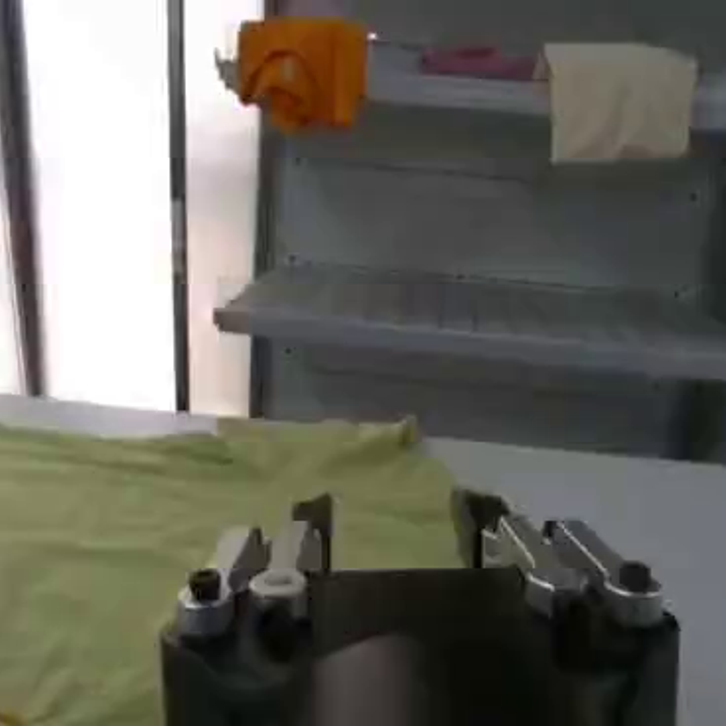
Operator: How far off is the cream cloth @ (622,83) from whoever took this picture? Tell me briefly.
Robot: About 89.9 cm from the camera.
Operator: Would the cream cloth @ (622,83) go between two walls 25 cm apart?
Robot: yes
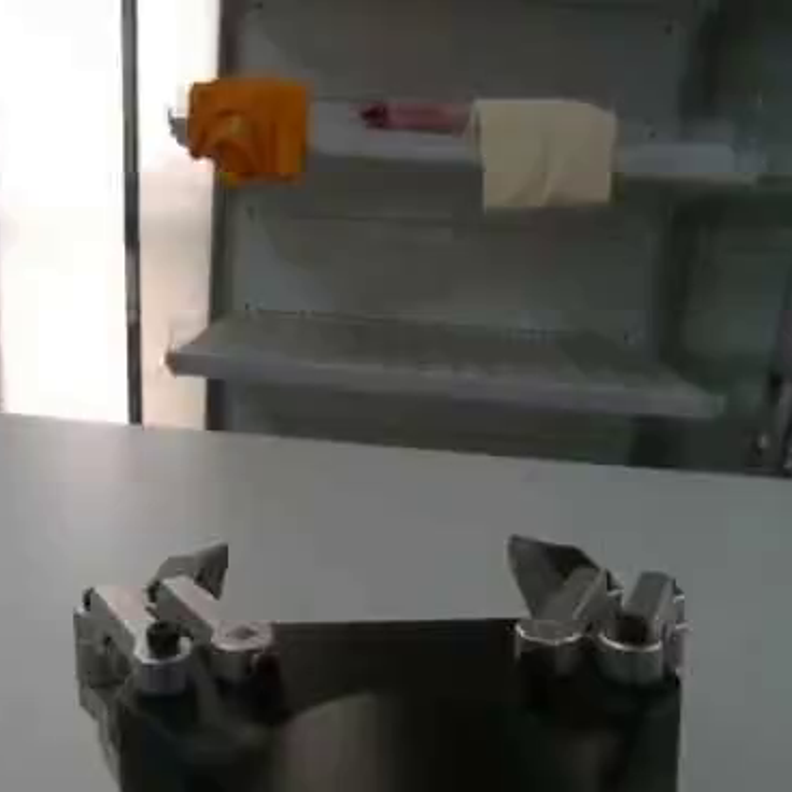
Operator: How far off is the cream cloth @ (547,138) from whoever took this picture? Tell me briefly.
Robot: About 105.1 cm from the camera.
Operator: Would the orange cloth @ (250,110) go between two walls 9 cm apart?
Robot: no
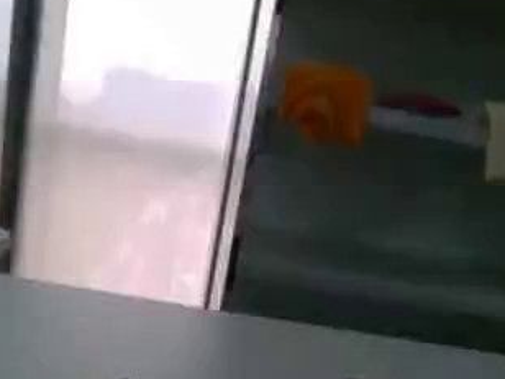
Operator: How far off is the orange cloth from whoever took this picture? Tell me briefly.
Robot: About 110.4 cm from the camera.
